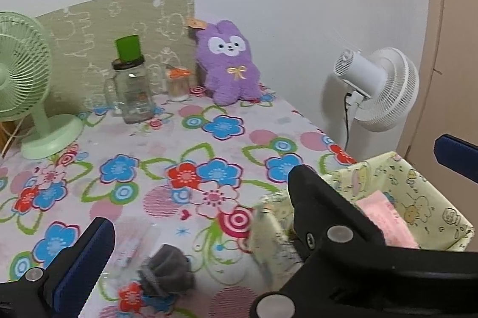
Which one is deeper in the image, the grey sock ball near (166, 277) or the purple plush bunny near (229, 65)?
The purple plush bunny
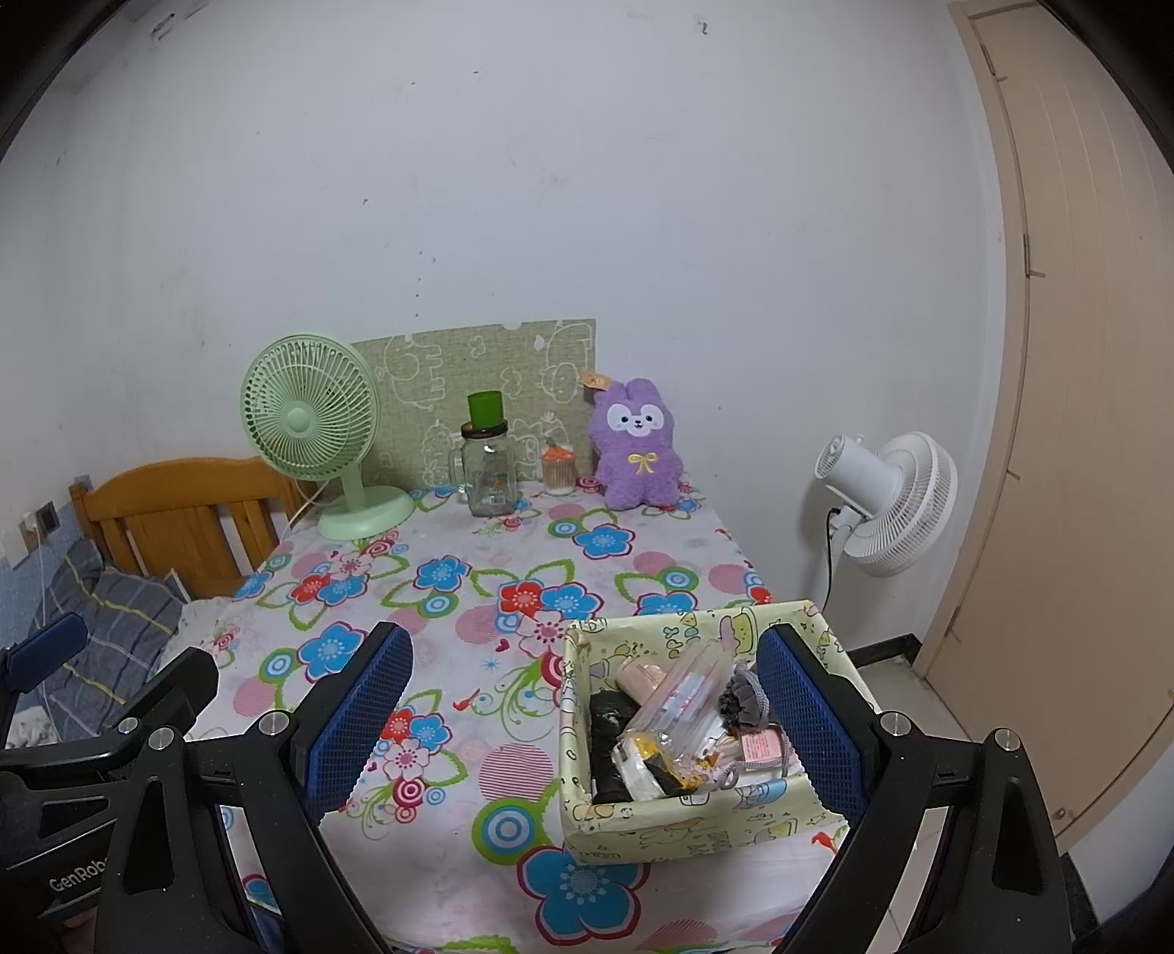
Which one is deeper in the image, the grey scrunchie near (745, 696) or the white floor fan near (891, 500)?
The white floor fan
